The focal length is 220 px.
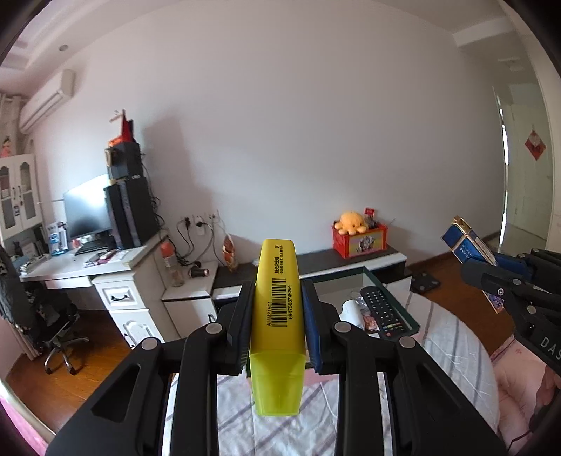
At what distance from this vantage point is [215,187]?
1286 mm

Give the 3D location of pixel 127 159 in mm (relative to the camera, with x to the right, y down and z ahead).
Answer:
(-808, -392, 928)

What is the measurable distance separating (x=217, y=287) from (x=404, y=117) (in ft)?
5.874

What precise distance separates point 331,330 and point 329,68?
1.609 m

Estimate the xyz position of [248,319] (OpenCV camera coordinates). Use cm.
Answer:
(-1.2, 3.8, 8.9)

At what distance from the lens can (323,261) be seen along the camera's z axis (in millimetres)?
1307

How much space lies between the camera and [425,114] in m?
1.283

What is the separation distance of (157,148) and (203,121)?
0.350m

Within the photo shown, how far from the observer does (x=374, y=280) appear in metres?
0.427

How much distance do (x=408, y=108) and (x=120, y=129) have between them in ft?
6.517

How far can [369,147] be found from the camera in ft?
4.327

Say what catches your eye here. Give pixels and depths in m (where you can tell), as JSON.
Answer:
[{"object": "striped sheet", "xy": [452, 344]}, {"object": "white desk", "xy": [88, 270]}, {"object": "black remote", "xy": [384, 312], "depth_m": 0.333}, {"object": "blue box", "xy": [466, 242]}, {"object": "office chair", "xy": [53, 330]}, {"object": "yellow highlighter", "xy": [277, 316], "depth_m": 0.095}]

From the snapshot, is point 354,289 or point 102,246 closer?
point 354,289

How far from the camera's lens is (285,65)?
1.115 metres

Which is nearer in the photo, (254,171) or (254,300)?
(254,300)

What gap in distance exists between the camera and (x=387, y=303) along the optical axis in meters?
0.353

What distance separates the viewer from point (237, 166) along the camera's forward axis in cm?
126.7

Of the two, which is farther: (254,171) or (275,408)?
(254,171)
